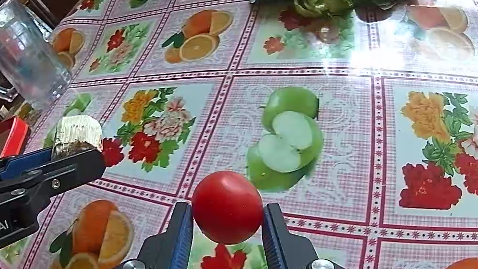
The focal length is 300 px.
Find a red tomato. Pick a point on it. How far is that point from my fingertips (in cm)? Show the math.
Where the fingertips would meet: at (227, 216), depth ≈ 12.9 cm
Red tomato: at (226, 204), depth ≈ 11.0 cm
Forward = object depth − fingertip depth = 11.0 − 12.9 = -1.9 cm
Right of the fingertips ≈ 0.0 cm
Down from the fingertips ≈ -1.0 cm
Straight-line distance = √(forward² + right² + down²) = √((-1.9)² + 0.0² + (-1.0)²) = 2.1 cm
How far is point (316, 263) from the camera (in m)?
0.078
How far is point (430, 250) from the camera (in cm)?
12.1
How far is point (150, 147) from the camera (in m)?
0.234
